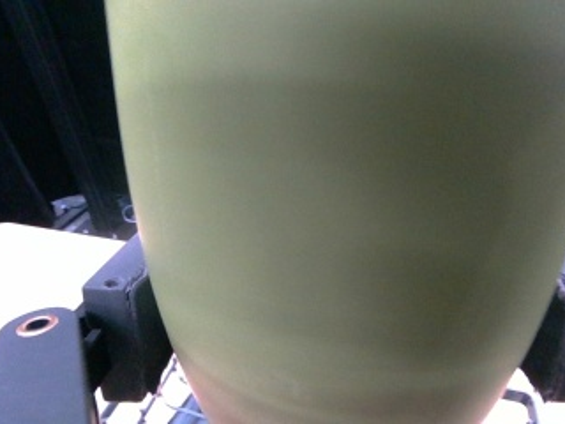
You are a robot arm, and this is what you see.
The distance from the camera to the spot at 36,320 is 6.7 cm.
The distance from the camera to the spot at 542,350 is 7.4 cm.
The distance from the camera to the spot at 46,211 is 146.7 cm.
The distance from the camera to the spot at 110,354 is 7.5 cm.
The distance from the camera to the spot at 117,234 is 171.1 cm.
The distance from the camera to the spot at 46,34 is 122.8 cm.
